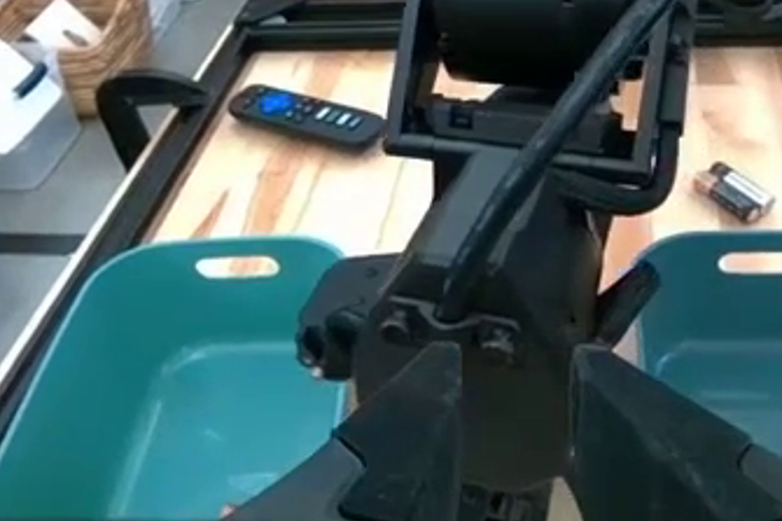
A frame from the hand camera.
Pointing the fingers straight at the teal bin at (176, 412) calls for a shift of 0.17 m to the left and 0.18 m down.
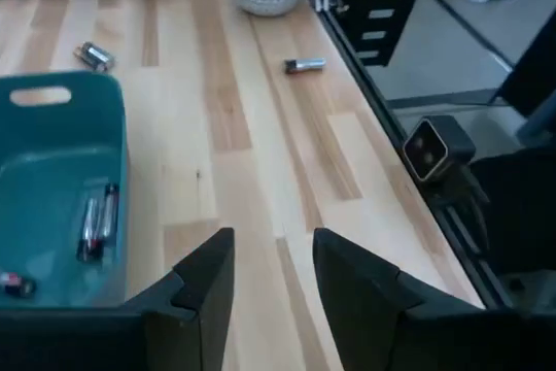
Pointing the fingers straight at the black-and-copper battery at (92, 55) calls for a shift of 0.19 m to the left and 0.07 m up.
